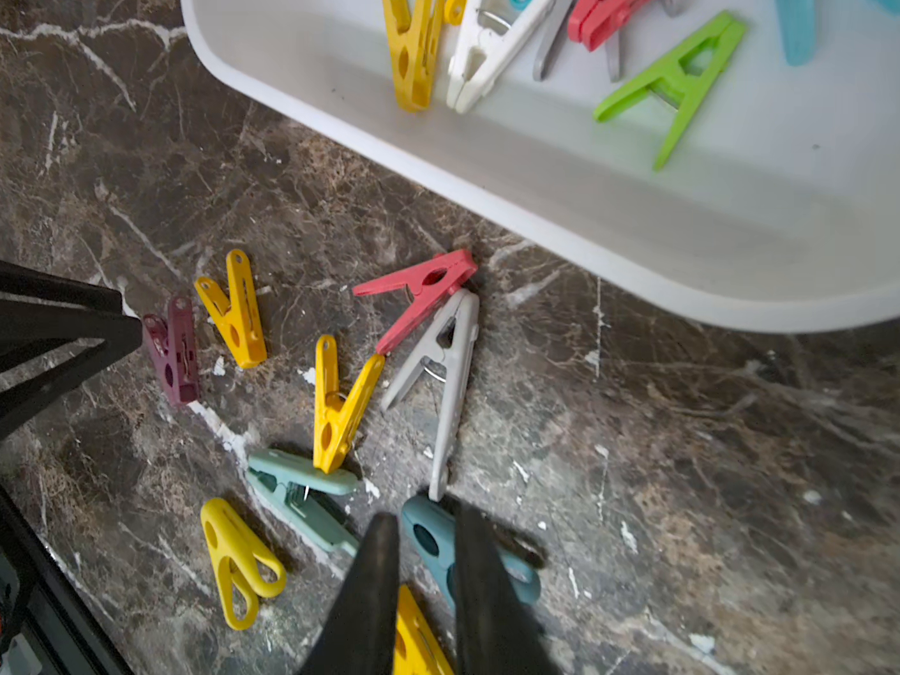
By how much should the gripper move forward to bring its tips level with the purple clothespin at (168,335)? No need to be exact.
14 cm.

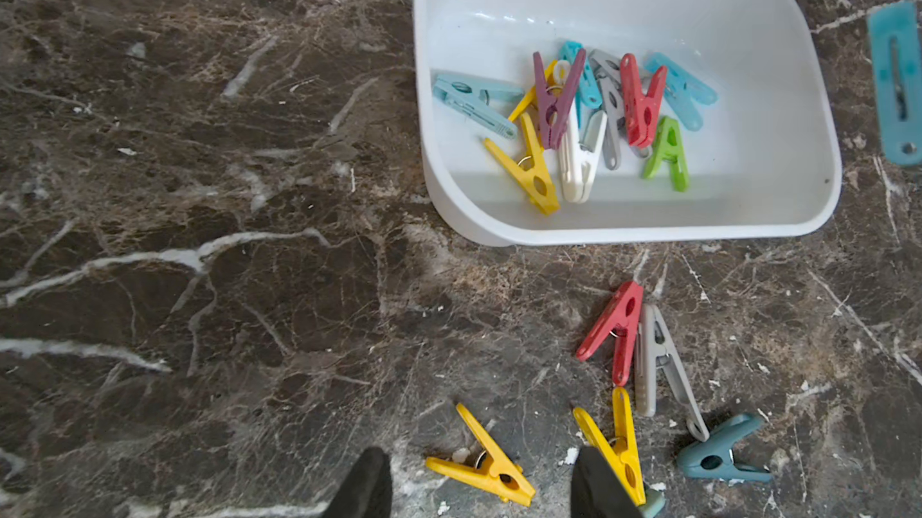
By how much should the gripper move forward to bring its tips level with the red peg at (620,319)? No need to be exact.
14 cm.

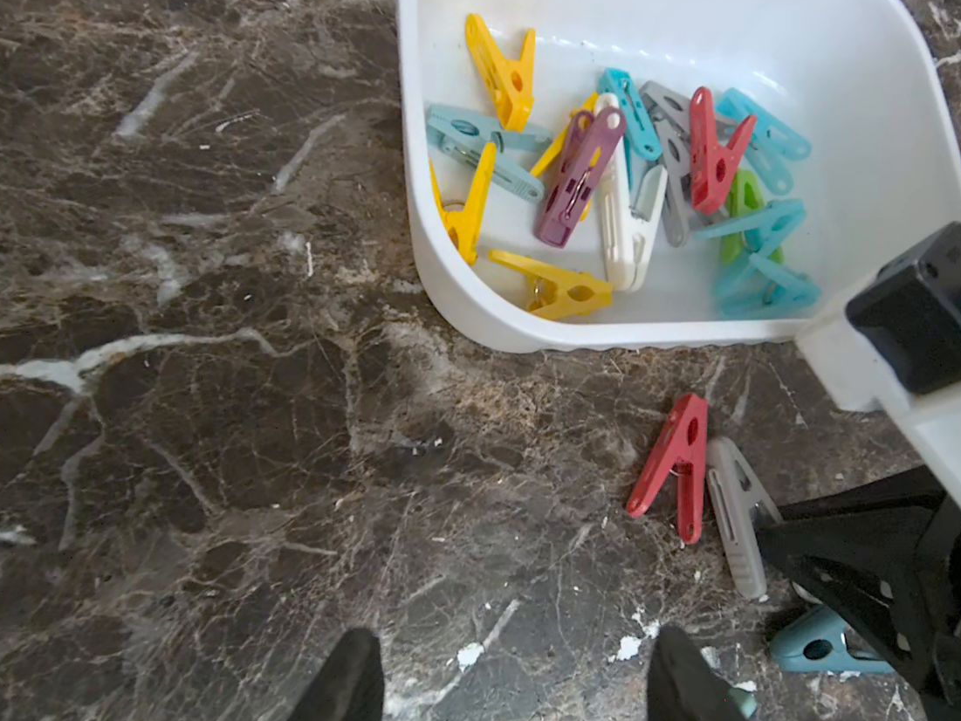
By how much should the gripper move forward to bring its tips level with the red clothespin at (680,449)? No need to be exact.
13 cm.

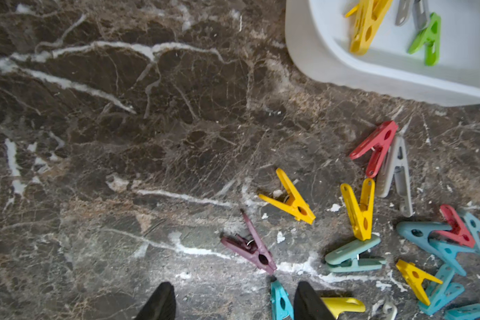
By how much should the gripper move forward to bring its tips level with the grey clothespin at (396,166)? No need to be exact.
14 cm.

